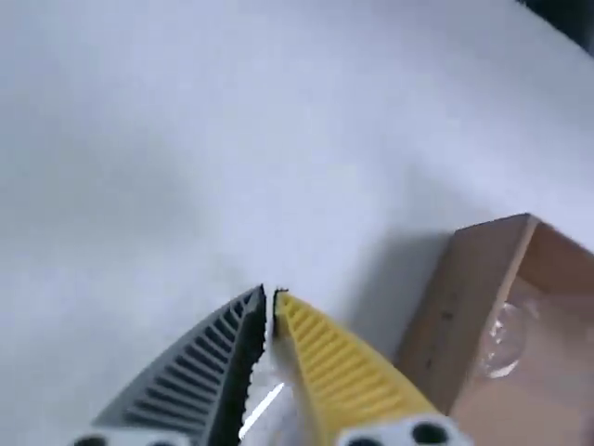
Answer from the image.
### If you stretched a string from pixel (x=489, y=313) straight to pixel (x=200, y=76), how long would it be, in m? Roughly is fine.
0.17 m

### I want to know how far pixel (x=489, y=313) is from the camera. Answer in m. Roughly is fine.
It's 0.16 m away.

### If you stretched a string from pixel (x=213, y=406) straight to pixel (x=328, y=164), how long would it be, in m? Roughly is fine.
~0.15 m

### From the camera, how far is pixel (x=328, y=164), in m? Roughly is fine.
Depth: 0.22 m.

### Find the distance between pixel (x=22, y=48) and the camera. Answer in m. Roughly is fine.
It's 0.19 m away.

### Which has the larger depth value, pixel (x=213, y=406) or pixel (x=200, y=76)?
The farther one is pixel (x=200, y=76).

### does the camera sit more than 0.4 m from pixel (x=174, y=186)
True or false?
false

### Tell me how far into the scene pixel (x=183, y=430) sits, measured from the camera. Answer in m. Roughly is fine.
Roughly 0.08 m from the viewpoint.

